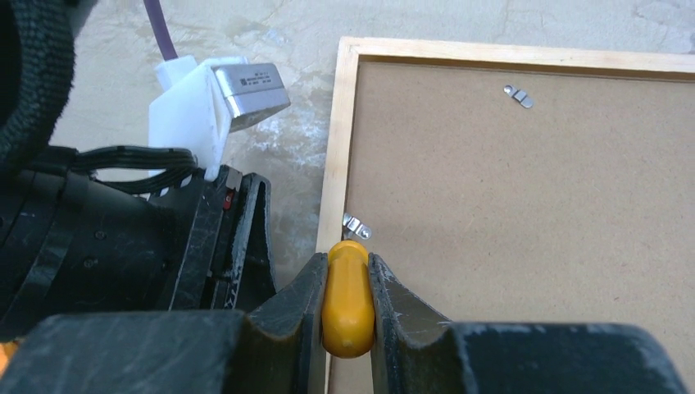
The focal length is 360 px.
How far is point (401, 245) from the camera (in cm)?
22.5
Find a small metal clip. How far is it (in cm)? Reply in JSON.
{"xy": [517, 94], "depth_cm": 24.8}
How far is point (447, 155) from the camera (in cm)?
24.0
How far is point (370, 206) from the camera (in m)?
0.23
